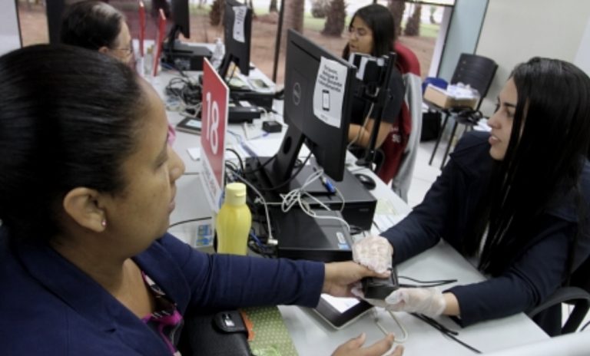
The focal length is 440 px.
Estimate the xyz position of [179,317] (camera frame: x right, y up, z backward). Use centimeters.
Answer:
(-22, -26, -83)

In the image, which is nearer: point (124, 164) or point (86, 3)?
point (124, 164)

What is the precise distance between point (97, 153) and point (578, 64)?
358 cm

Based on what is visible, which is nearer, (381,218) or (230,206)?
(230,206)

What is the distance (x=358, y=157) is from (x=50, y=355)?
5.39 ft

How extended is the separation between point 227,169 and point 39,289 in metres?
0.93

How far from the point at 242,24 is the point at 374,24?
631mm

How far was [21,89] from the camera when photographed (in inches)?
20.1

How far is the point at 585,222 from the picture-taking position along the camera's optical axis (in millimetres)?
1095

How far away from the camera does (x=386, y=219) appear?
4.73 ft

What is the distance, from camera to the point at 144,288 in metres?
0.86

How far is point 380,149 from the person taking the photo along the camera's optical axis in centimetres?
215

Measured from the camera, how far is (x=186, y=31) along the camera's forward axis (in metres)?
2.96

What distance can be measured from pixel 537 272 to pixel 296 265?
601mm

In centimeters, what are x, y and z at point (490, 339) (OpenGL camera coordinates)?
(44, -37, -101)

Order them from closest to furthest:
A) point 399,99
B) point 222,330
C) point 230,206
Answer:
point 222,330 → point 230,206 → point 399,99

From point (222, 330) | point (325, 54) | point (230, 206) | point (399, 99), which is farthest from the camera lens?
point (399, 99)

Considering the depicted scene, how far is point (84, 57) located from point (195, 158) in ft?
3.78

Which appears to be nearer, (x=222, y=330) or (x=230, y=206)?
(x=222, y=330)

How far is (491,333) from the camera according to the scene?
1.02 m

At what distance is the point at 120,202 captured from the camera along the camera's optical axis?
23.6 inches

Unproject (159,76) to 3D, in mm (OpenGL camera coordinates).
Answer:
(-832, 625, -2719)

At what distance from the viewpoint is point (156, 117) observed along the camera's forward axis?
62 centimetres
